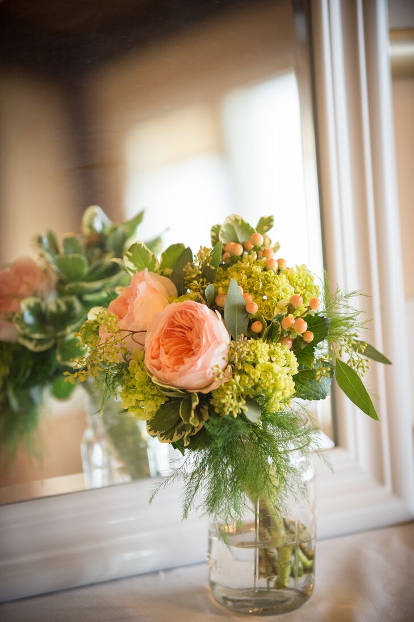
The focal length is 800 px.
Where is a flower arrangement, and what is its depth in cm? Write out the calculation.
Pixel: (227, 359)
Edge pixels: (139, 242), (294, 476)
Size in pixels = √((294 − 139)² + (476 − 242)²) = 281 px
Real size ≈ 20.9 cm
Depth = focal length × real size ÷ size in pixels = 800 × 20.9 ÷ 281 = 59.5 cm
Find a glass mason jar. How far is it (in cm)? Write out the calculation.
Pixel: (268, 550)
Edge pixels: (235, 610), (313, 463)
Size in pixels = √((313 − 235)² + (610 − 463)²) = 166 px
Real size ≈ 13.6 cm
Depth = focal length × real size ÷ size in pixels = 800 × 13.6 ÷ 166 = 65.5 cm
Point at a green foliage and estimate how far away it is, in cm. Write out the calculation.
Pixel: (240, 463)
Edge pixels: (150, 499), (310, 425)
Size in pixels = √((310 − 150)² + (499 − 425)²) = 176 px
Real size ≈ 13.3 cm
Depth = focal length × real size ÷ size in pixels = 800 × 13.3 ÷ 176 = 60.5 cm
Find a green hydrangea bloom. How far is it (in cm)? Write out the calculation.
Pixel: (268, 284)
Edge pixels: (217, 273), (318, 295)
Size in pixels = √((318 − 217)² + (295 − 273)²) = 103 px
Real size ≈ 7.8 cm
Depth = focal length × real size ÷ size in pixels = 800 × 7.8 ÷ 103 = 60.6 cm
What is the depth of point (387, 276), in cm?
79.4
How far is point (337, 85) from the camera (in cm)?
77.8
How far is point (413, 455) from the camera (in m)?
0.81
